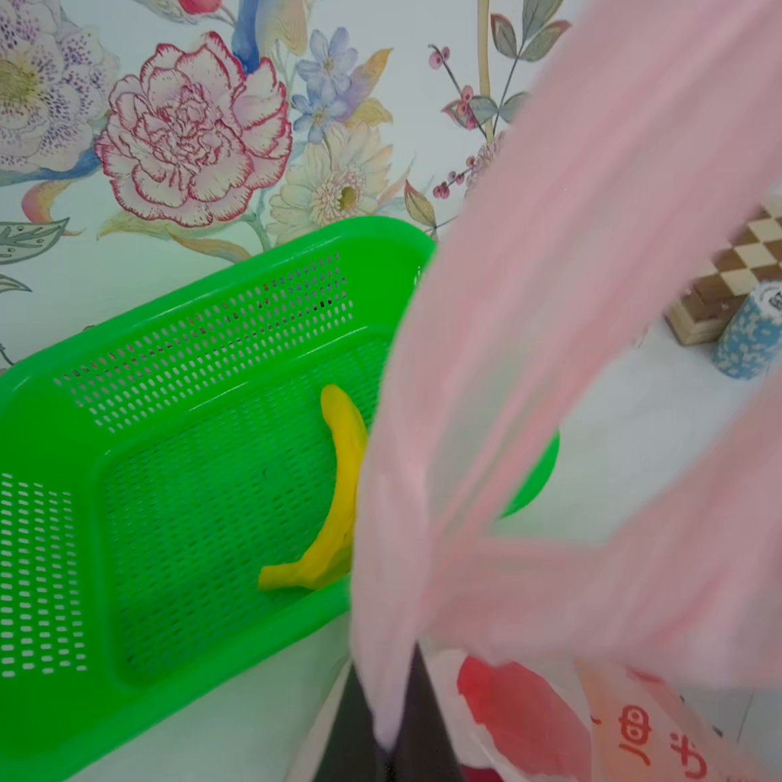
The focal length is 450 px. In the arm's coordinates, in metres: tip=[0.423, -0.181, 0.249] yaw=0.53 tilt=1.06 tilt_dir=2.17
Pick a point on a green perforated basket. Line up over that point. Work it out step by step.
Green perforated basket: at (28, 557)
Spot straight below the gripper: (429, 693)
Error right in the picture ≈ -0.269 m
Error up in the picture ≈ 0.077 m
Picture right, in the arm's axes = (cos(yaw), sin(yaw)) = (cos(0.53), sin(0.53)) = (0.863, 0.506)
Picture up, in the arm's axes = (-sin(yaw), cos(yaw)) = (-0.506, 0.863)
Move = error right * picture right + error up * picture up = -0.269 * (0.863, 0.506) + 0.077 * (-0.506, 0.863) = (-0.271, -0.070) m
New position = tip + move = (0.423, -0.181) + (-0.271, -0.070) = (0.152, -0.251) m
Distance to move = sqrt((-0.271)^2 + (-0.070)^2) = 0.280 m
Lined up before the move (within 0.02 m)? 0.280 >= 0.02, so no
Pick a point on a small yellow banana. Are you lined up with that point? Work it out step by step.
Small yellow banana: at (342, 488)
Spot straight below the gripper: (429, 693)
Error right in the picture ≈ -0.054 m
Error up in the picture ≈ 0.119 m
Picture right, in the arm's axes = (cos(yaw), sin(yaw)) = (cos(0.53), sin(0.53)) = (0.863, 0.506)
Picture up, in the arm's axes = (-sin(yaw), cos(yaw)) = (-0.506, 0.863)
Move = error right * picture right + error up * picture up = -0.054 * (0.863, 0.506) + 0.119 * (-0.506, 0.863) = (-0.107, 0.075) m
New position = tip + move = (0.423, -0.181) + (-0.107, 0.075) = (0.316, -0.106) m
Distance to move = sqrt((-0.107)^2 + 0.075^2) = 0.131 m
Lined up (within 0.02 m)? 0.131 >= 0.02, so no
